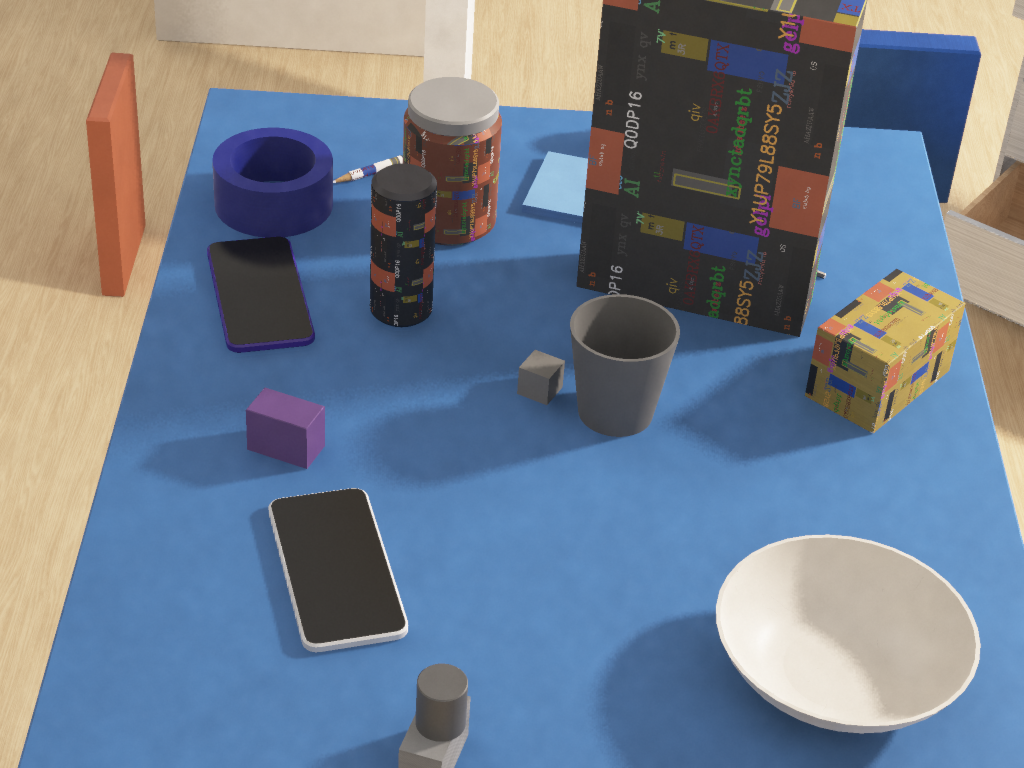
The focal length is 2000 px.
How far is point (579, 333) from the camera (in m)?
1.582
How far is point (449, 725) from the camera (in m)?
1.277
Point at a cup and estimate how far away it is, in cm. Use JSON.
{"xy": [619, 382], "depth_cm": 154.3}
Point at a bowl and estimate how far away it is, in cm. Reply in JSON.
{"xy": [847, 633], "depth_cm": 142.9}
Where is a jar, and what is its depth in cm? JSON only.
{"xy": [456, 153], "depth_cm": 171.4}
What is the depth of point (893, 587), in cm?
143.6
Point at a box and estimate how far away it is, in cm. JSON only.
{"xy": [884, 350], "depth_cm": 157.8}
